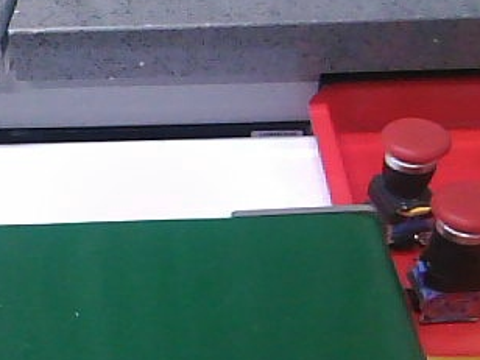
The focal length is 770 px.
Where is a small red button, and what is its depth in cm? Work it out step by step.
Pixel: (415, 141)
Edges: (382, 141), (449, 141)
Size in pixels = 449 - 382 = 67 px
Actual size ~ 3.6 cm
Distance from the camera = focal length * actual size / size in pixels = 770 * 3.6 / 67 = 41.4 cm
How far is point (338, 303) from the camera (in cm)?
35.8
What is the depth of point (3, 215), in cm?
53.0
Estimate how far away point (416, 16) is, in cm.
50.4
